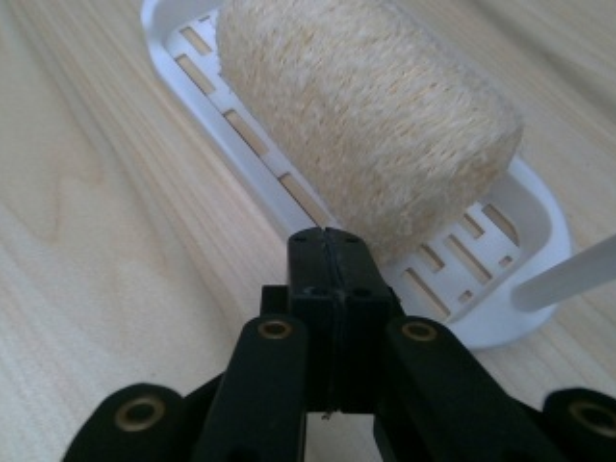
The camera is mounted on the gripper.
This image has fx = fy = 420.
(1) The white tray located at (x=489, y=333) and the surface at (x=574, y=384): distance, in inches? Leave out the unit.
Solution: 1.4
(2) Checking: how far is the white tray located at (x=489, y=333) from my camera right now, in inches? Leave out the unit.
Solution: 4.3
(3) What's the distance from my viewpoint to the surface at (x=418, y=353), in inches? Leave out the unit.
Solution: 2.6
(4) Estimate how far the surface at (x=33, y=282) lies from the surface at (x=418, y=353) in the physical scene. (Unit: inches) Leave out the unit.
Solution: 4.4
